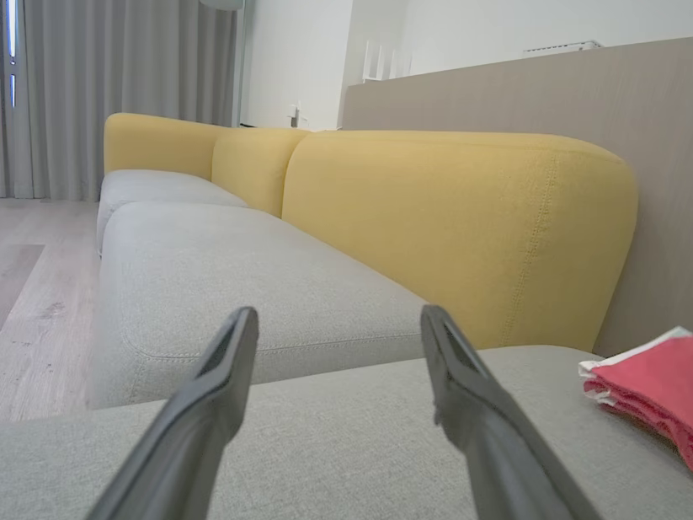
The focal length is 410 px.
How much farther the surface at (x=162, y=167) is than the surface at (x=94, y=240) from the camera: forty-four centimetres.
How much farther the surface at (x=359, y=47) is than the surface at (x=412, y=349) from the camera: one hundred eighteen centimetres.
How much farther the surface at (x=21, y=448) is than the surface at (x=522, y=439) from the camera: nineteen centimetres.
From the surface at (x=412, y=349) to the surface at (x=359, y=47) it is one hundred fifty-eight centimetres.
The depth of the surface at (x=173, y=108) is three hundred eighteen centimetres.
